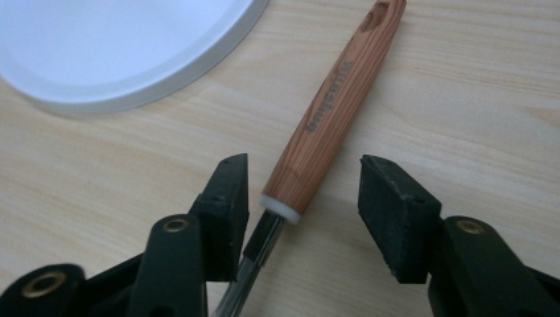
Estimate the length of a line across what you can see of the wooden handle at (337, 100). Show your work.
Actual size ≈ 1.8 cm
Edges: (319, 90), (356, 110)
Size in the image = √((356 - 319)² + (110 - 90)²) = 42 px
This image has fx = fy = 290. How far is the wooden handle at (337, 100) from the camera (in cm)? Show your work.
Depth = focal length · actual size / size in the image = 290 · 1.8 / 42 = 12.4 cm
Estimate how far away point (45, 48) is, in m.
0.18
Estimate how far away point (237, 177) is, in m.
0.08
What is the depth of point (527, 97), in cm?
12.6
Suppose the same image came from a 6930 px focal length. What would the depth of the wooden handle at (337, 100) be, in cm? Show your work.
Depth = focal length · actual size / size in the image = 6930 · 1.8 / 42 = 297.0 cm
